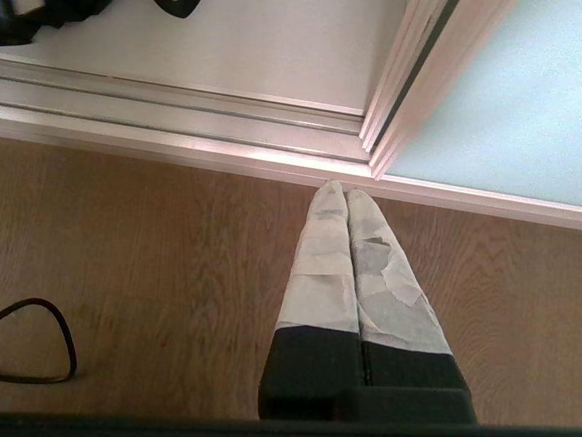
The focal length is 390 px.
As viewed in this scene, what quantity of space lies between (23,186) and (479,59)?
0.701 metres

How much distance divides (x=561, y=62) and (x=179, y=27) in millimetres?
541

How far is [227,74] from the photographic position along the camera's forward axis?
0.602m

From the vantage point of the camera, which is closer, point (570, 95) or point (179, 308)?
point (570, 95)

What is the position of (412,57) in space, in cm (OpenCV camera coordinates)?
(10.3, -13.7, 32.2)

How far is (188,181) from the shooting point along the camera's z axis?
657 millimetres

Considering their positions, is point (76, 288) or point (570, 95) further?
point (76, 288)

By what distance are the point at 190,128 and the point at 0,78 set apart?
0.306 metres

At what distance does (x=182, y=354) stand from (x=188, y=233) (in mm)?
193

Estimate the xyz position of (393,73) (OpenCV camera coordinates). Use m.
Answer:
(0.098, -0.140, 0.367)

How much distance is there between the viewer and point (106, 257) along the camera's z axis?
63.8 centimetres

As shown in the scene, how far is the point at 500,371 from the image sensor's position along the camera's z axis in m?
0.615

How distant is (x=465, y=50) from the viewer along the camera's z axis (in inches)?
9.83

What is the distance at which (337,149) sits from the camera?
0.595 m

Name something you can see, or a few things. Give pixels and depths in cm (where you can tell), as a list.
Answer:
- loose cable [2,346]
- wood floor [99,255]: 63.8 cm

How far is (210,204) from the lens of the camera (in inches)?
25.67

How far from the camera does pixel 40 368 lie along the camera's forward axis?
0.612 meters
